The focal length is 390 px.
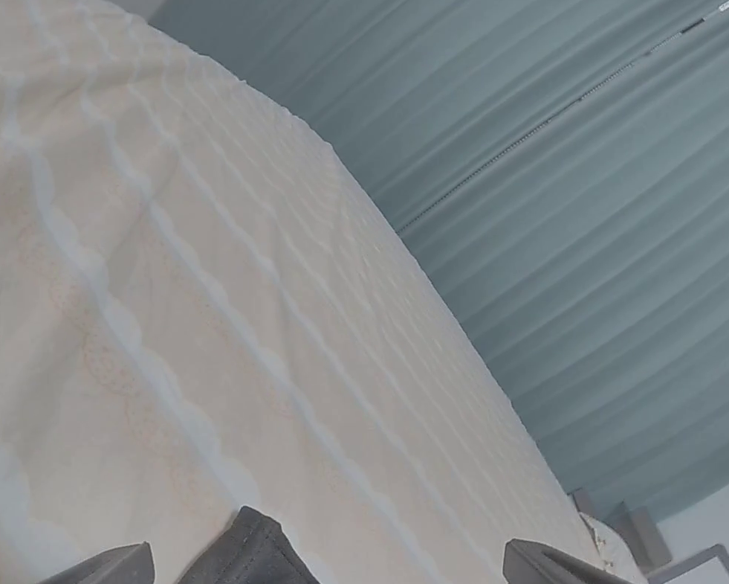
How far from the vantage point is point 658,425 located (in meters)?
1.30

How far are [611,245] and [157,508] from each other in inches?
60.62

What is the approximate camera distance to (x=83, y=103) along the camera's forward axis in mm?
205

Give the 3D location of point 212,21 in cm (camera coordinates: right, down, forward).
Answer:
(-65.1, -127.0, 153.5)

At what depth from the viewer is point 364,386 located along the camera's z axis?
0.30m

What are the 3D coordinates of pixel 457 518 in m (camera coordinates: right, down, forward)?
(0.084, 0.190, 0.290)

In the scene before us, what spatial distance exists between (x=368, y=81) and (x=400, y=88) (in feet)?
0.43

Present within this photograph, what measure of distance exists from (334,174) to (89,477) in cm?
84.0

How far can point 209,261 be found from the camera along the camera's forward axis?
22.5 centimetres

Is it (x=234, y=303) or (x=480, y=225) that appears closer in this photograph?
(x=234, y=303)

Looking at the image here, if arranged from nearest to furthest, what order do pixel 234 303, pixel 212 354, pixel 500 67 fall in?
pixel 212 354, pixel 234 303, pixel 500 67

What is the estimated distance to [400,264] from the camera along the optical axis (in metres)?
0.84

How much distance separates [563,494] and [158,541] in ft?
4.32

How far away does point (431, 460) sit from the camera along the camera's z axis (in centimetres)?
32.3

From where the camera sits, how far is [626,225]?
126.2 cm

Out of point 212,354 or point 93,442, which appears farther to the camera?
point 212,354

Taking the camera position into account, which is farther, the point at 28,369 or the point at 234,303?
the point at 234,303

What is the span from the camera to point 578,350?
134.8 cm

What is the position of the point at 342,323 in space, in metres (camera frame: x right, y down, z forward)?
(-0.020, 0.027, 0.343)

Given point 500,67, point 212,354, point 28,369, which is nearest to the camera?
point 28,369

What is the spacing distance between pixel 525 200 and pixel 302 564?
1420mm

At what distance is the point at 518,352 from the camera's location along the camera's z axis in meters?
1.41

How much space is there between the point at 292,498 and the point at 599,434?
5.315 feet
